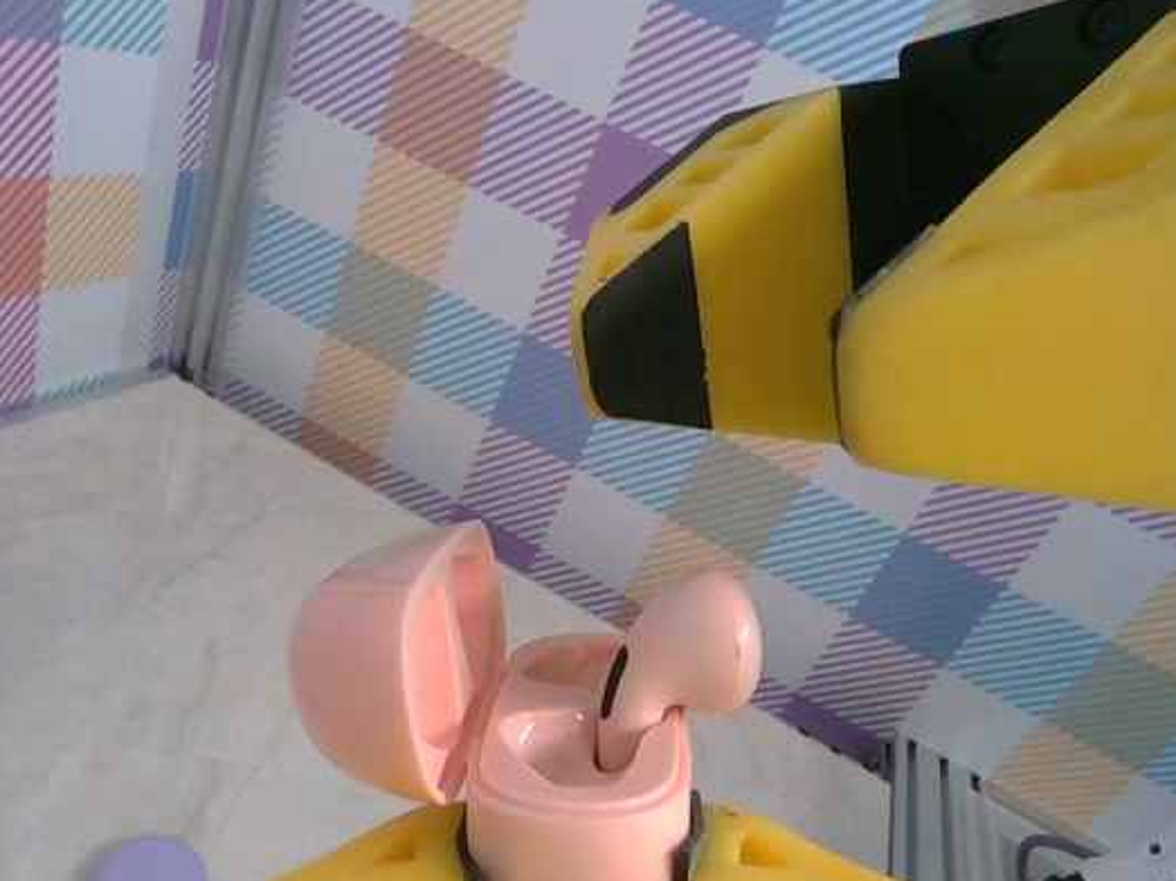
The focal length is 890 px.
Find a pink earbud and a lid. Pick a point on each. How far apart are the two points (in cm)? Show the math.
Pink earbud: pixel (691, 650), depth ≈ 8.4 cm
Lid: pixel (396, 641), depth ≈ 7.6 cm
Offset in the image plane ≈ 2.6 cm
Depth offset = 8.4 − 7.6 = 0.8 cm
Total distance = √(offset in the image plane² + depth offset²) = √(2.6² + 0.8²) = 2.7 cm
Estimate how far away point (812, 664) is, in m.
0.770
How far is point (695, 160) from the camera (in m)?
0.138
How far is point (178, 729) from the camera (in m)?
0.485
